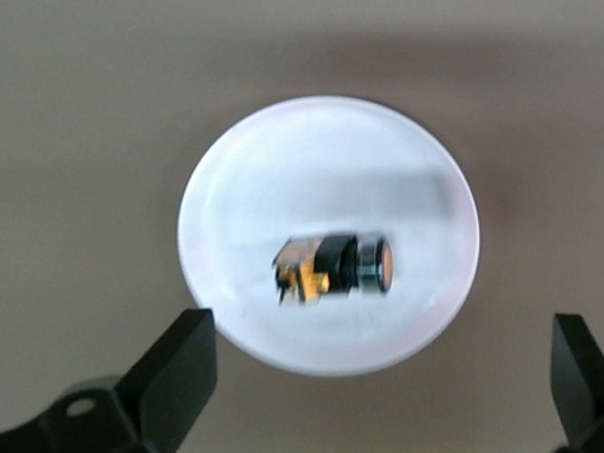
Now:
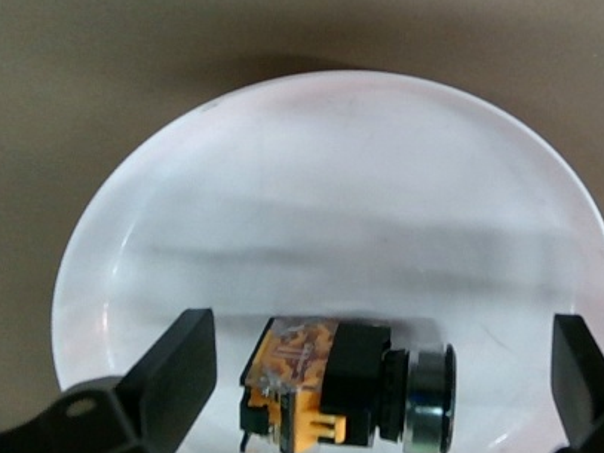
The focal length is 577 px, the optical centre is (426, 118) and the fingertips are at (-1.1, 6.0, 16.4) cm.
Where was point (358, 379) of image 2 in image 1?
[330, 257]
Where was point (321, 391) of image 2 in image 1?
[313, 264]
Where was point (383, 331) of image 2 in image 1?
[349, 236]
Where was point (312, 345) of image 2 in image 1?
[310, 245]
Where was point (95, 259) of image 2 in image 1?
[195, 211]
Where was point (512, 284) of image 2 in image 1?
[422, 207]
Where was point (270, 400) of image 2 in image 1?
[290, 271]
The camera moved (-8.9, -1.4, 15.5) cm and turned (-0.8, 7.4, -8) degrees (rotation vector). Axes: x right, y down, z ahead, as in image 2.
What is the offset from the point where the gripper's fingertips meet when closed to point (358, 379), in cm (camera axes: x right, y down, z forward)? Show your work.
In image 1: (330, 257)
Lens distortion: small
With the camera's turn undone = (330, 257) rotated by (0.8, -7.4, 8) degrees = (233, 232)
Shift in y = 232 - 379 = -147 px
Pixels from centre = 232 - 118 = 114 px
Depth = (focal length · move down - pixels from centre · move ahead) / shift = (577 · (-1.4) - 114 · 15.5) / (-147) = (-807.8 - 1767) / (-147) = -2574.8 / (-147) = 17.5 cm
Right of the camera = (x - centre x) · depth / focal length = (358 - 426) · 17.5 / 577 = -2.1 cm
Down from the camera = (y - centre y) · depth / focal length = (379 - 118) · 17.5 / 577 = 7.9 cm
Offset = (right, down, depth) - fingertips = (-2.1, 7.9, 17.5) - (-1.1, 6.0, 16.4) = (-1.0, 1.9, 1.1) cm
Would closing now pinch that exact spot? no
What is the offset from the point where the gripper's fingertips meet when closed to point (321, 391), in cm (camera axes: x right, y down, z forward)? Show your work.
In image 1: (313, 264)
Lens distortion: small
With the camera's turn undone = (313, 264) rotated by (0.8, -7.4, 8) degrees = (214, 238)
Shift in y = 238 - 391 = -153 px
Pixels from centre = 238 - 118 = 120 px
Depth = (focal length · move down - pixels from centre · move ahead) / shift = (577 · (-1.4) - 120 · 15.5) / (-153) = (-807.8 - 1860) / (-153) = -2667.8 / (-153) = 17.4 cm
Right of the camera = (x - centre x) · depth / focal length = (321 - 426) · 17.4 / 577 = -3.2 cm
Down from the camera = (y - centre y) · depth / focal length = (391 - 118) · 17.4 / 577 = 8.2 cm
Offset = (right, down, depth) - fingertips = (-3.2, 8.2, 17.4) - (-1.1, 6.0, 16.4) = (-2.1, 2.2, 1.0) cm
Would closing now pinch that exact spot? no
